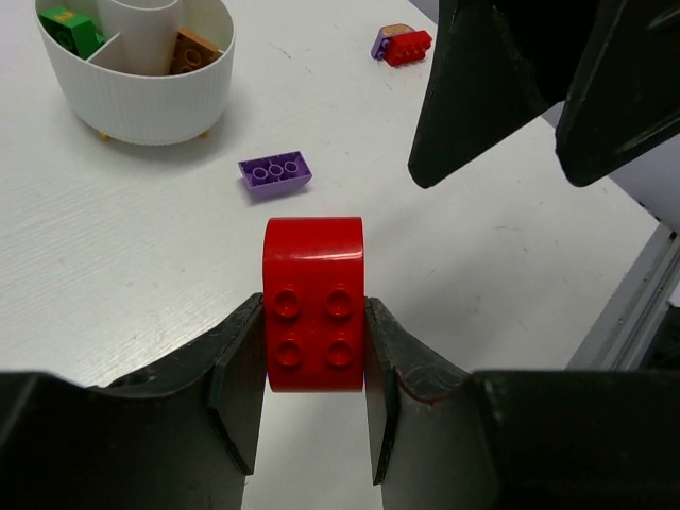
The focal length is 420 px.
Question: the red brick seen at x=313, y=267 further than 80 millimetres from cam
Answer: Yes

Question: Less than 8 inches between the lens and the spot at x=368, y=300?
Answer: Yes

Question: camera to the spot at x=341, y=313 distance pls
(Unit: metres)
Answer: The camera is 0.129 metres from the spot at x=341, y=313.

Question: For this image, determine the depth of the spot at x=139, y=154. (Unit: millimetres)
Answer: Looks like 382 millimetres.

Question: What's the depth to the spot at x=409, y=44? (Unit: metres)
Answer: 0.541 metres, roughly.

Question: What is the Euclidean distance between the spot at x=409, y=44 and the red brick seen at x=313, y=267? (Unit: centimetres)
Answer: Best guess: 51.1 centimetres.

